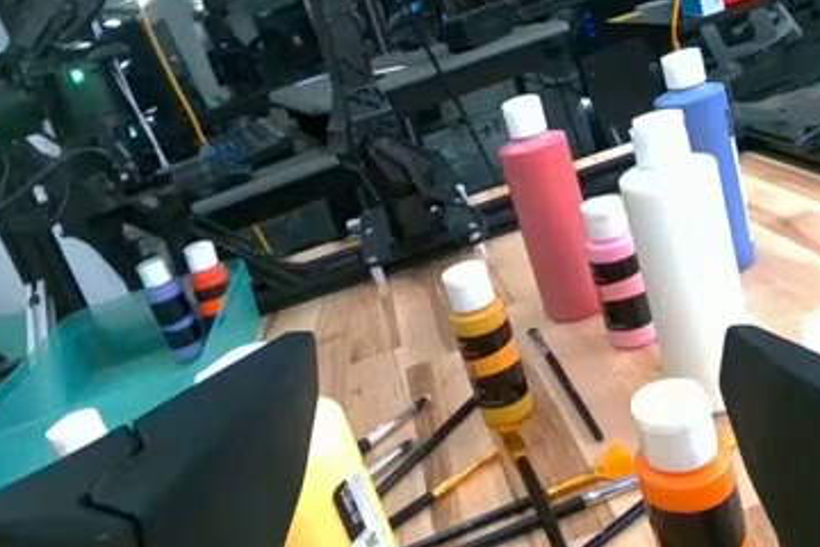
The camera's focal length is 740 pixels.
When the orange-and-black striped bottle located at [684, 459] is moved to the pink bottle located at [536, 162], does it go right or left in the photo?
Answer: left
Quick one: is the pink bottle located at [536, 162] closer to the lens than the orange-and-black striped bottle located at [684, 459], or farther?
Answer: farther
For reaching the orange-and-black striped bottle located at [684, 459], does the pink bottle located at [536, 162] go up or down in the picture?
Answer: down
